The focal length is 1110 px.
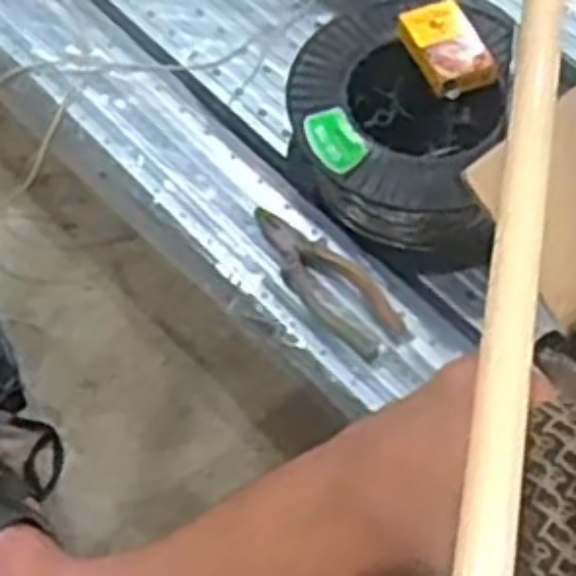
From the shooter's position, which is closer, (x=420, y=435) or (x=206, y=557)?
(x=420, y=435)

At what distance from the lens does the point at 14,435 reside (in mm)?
977

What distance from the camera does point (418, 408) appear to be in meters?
0.608

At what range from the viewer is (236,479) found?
3.199 feet

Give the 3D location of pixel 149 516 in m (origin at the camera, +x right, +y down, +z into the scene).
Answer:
(-0.119, 0.198, 0.968)

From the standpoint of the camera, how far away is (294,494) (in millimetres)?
664

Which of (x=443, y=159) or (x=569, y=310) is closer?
(x=569, y=310)

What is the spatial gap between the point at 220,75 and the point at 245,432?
0.364 metres

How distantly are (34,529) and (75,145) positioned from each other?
342 mm

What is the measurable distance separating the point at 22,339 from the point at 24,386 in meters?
0.056

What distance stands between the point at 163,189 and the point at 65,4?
9.36 inches

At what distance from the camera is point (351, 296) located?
0.899 metres

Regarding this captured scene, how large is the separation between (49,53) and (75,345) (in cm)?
27.1

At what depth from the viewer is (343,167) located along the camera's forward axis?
3.065 feet

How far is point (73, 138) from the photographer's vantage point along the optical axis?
0.999m

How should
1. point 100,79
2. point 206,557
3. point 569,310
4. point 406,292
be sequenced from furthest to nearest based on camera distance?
point 100,79 → point 406,292 → point 569,310 → point 206,557

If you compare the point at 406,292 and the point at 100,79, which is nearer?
the point at 406,292

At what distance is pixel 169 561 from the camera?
0.740m

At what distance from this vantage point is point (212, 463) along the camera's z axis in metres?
0.987

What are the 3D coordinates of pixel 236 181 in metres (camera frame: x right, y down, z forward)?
(-0.044, -0.092, 0.962)

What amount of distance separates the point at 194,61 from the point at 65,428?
0.389 metres

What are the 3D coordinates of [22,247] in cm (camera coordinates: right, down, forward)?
(-25.8, -3.9, 109.5)

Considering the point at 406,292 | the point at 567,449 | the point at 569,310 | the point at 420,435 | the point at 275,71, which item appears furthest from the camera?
the point at 275,71
